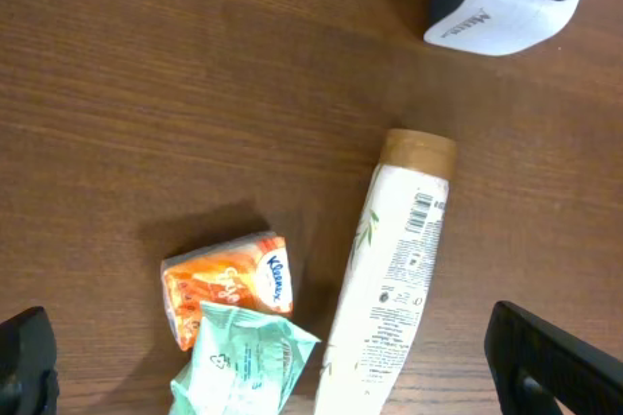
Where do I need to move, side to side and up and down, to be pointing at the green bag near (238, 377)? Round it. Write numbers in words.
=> Left: two centimetres, down: fourteen centimetres
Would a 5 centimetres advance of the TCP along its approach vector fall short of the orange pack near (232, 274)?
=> Yes
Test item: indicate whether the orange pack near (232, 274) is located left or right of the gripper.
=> Left
